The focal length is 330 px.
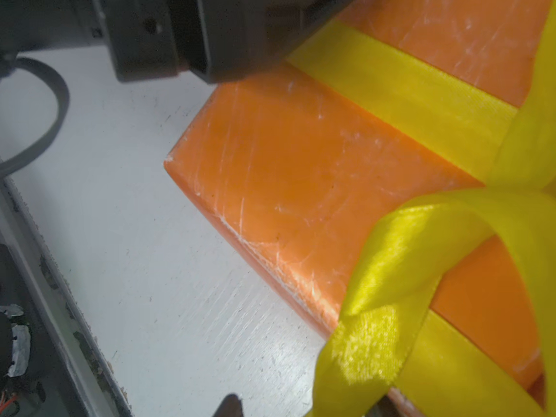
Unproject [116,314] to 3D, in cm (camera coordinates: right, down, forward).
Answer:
(-11.5, 7.2, 23.3)

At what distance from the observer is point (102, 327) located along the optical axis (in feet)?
0.772

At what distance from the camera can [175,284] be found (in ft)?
0.713

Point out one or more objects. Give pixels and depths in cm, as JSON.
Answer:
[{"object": "yellow ribbon", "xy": [428, 104], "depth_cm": 9.6}]

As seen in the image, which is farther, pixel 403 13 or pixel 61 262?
pixel 61 262

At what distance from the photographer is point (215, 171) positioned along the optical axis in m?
0.123

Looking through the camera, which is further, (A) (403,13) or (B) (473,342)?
(A) (403,13)

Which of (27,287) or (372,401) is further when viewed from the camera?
(27,287)

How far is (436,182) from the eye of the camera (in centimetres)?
9.1

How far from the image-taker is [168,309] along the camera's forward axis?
8.46 inches

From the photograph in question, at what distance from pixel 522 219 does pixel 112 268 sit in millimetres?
252

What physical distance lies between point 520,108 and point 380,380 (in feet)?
0.248

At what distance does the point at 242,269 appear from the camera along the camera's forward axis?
0.199 meters

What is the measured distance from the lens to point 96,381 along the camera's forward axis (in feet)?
0.734

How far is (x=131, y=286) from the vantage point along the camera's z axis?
9.18 inches

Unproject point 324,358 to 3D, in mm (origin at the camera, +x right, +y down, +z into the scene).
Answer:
(12, 37, 85)

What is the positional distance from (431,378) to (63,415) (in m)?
0.242

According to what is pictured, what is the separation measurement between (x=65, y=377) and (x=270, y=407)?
0.513 ft
